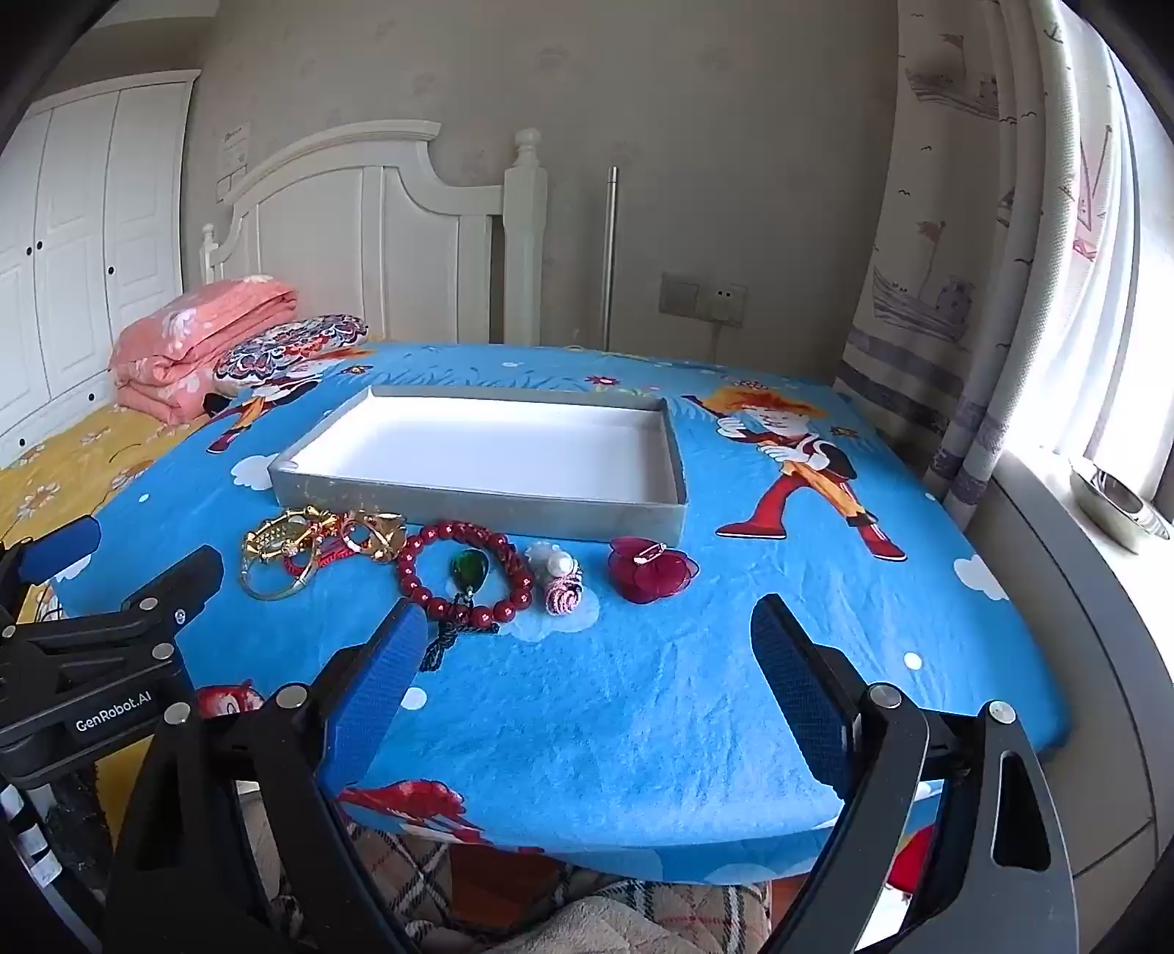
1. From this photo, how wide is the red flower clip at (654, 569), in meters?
about 0.046 m
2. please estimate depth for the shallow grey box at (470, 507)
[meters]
about 0.270 m
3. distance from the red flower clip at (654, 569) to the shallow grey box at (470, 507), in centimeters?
about 11.7 cm
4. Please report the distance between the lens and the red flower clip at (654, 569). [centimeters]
about 23.5 cm
